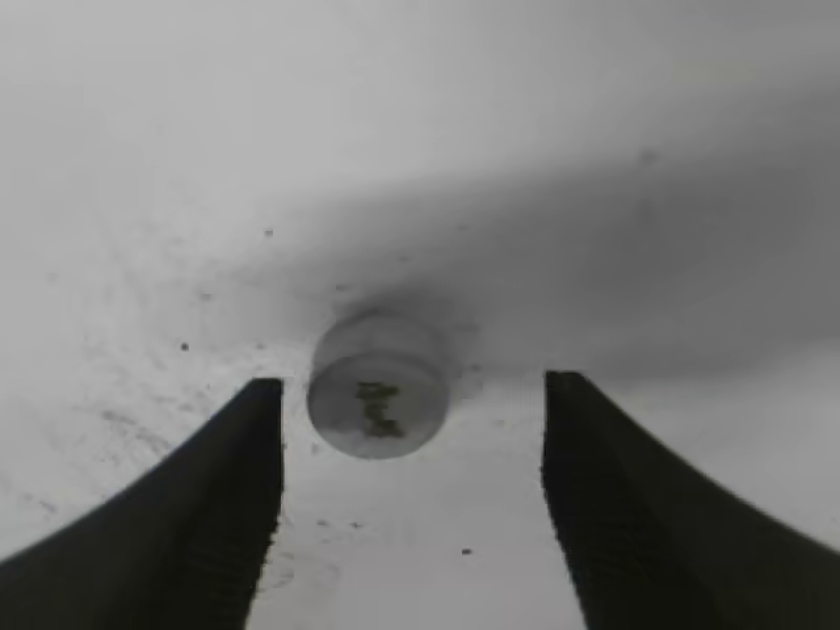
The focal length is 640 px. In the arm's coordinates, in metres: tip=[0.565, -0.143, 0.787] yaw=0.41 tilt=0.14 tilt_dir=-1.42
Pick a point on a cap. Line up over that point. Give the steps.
Cap: at (378, 399)
Where the gripper would land: (417, 408)
Error right in the image ~ -0.008 m
Error up in the image ~ 0.002 m
Image right, in the arm's axes = (cos(yaw), sin(yaw)) = (cos(0.41), sin(0.41)) = (0.917, 0.399)
Image up, in the arm's axes = (-sin(yaw), cos(yaw)) = (-0.399, 0.917)
Move = error right * image right + error up * image up = -0.008 * (0.917, 0.399) + 0.002 * (-0.399, 0.917) = (-0.008, -0.001) m
New position = tip + move = (0.565, -0.143) + (-0.008, -0.001) = (0.557, -0.144) m
Length of the move = sqrt((-0.008)**2 + (-0.001)**2) = 0.008 m
Lined up to begin with (within 0.02 m)? 0.008 < 0.02, so yes
